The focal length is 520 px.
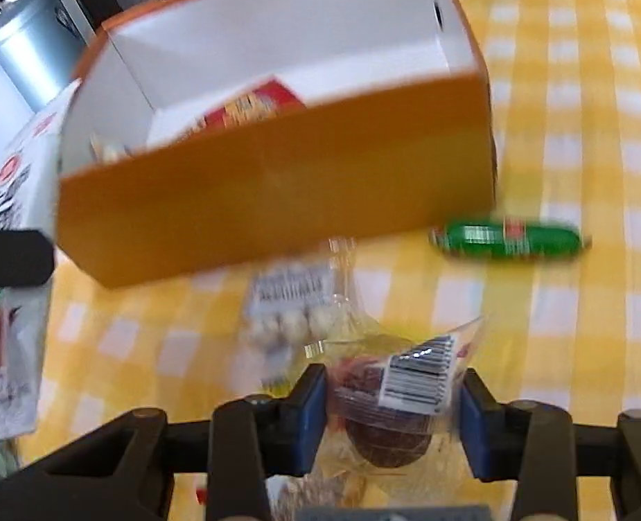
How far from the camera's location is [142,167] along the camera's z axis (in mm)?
274

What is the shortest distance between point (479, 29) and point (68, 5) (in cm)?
165.3

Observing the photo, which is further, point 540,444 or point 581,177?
point 581,177

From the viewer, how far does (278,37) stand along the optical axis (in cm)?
43.3

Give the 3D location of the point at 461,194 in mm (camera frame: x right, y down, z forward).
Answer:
(82, -39, 297)

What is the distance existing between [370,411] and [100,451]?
6.9 cm

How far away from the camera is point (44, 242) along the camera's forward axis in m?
0.14

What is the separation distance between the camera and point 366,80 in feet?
1.40

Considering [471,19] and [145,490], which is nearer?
[145,490]

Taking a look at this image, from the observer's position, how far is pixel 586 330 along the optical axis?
256 mm

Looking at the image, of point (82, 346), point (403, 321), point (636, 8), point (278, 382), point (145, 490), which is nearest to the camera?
point (145, 490)

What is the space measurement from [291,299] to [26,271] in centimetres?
17.2

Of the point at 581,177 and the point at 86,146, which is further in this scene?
the point at 86,146

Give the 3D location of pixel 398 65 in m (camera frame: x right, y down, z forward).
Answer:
(0.064, -0.170, 0.426)

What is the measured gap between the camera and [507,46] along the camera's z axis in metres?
0.41

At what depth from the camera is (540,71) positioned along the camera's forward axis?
1.246 ft

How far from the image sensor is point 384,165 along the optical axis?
0.28 metres

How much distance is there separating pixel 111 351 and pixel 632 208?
0.37m

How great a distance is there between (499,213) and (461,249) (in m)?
0.04

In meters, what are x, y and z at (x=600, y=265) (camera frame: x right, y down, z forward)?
(0.163, 0.003, 0.273)

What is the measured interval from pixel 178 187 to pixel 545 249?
0.695 feet

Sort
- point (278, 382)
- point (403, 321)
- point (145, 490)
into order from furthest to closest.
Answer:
point (403, 321), point (278, 382), point (145, 490)

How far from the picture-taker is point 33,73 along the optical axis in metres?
1.23
